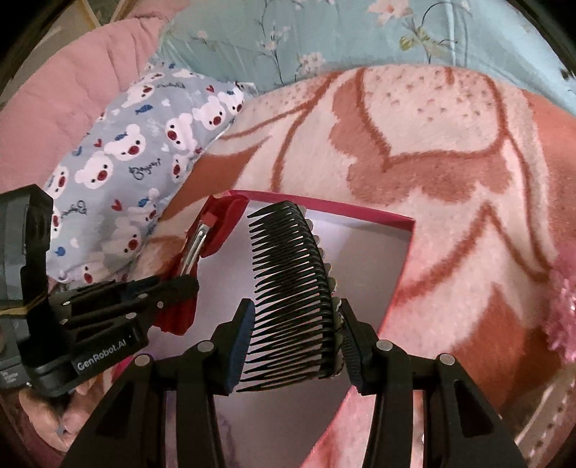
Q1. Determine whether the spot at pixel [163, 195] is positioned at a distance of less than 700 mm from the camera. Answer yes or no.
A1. yes

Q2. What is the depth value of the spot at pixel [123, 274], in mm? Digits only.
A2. 302

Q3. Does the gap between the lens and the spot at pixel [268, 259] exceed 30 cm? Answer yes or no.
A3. no

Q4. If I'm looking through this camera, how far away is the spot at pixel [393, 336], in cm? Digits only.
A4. 13.3

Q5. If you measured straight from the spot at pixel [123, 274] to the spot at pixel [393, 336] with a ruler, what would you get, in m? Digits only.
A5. 0.399

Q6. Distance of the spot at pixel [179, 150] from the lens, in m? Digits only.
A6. 0.329

